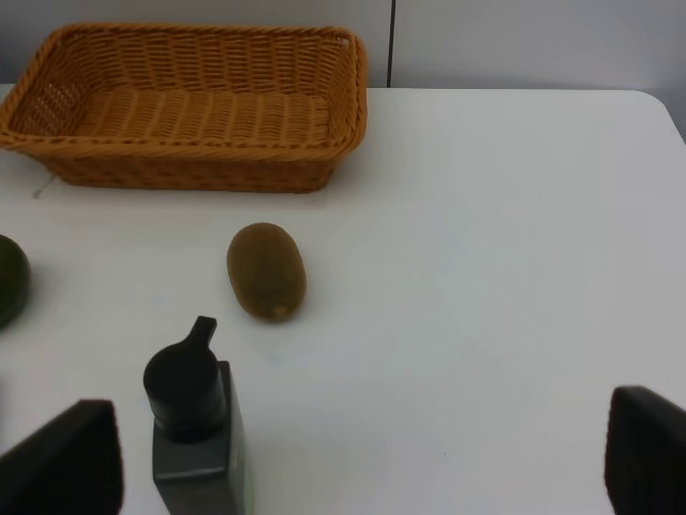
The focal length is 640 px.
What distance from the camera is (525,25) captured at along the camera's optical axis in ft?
2.085

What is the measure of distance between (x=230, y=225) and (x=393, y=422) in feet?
0.729

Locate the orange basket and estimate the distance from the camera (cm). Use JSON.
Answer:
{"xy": [194, 165], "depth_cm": 52.2}

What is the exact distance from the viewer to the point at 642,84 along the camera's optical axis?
67.6cm

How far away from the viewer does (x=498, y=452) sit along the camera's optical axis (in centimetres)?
39.4

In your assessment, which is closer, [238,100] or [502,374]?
[502,374]

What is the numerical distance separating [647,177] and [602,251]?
11.2 cm

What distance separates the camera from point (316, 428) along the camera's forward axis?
0.407 metres

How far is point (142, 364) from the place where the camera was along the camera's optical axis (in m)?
0.442

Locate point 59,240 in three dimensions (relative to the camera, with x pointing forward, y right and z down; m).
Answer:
(0.526, -0.227, -0.017)

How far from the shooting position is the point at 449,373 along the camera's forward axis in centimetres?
43.3

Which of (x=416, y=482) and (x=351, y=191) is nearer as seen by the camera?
(x=416, y=482)

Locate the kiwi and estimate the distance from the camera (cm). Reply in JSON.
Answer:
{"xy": [266, 271], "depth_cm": 44.4}

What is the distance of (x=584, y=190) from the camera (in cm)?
56.4

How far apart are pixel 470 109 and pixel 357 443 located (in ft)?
1.269

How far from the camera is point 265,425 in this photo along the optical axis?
40.8cm

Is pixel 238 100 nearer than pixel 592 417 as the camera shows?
No

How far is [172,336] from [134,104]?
0.984 feet

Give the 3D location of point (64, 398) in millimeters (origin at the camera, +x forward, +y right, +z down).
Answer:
(424, -179, 88)

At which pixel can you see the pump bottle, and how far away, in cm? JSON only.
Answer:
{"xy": [195, 430], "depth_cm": 27.6}
